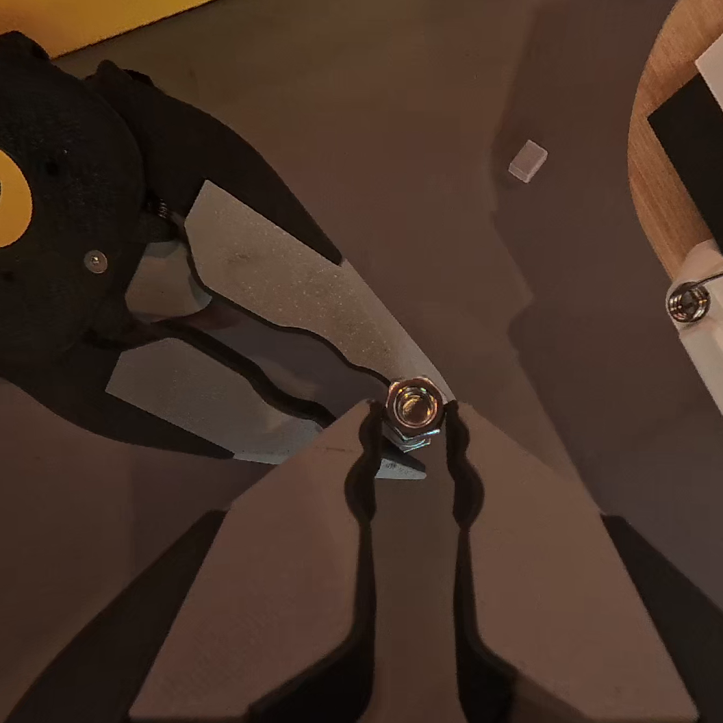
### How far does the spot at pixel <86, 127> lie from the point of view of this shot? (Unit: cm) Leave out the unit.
16

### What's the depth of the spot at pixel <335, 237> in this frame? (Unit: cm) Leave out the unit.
28

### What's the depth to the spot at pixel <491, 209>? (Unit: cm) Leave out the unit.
27

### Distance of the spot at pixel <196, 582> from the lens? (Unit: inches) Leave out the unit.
3

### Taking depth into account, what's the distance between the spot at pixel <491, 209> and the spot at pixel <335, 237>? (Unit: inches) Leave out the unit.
3

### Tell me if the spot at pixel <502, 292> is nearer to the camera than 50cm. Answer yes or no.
Yes

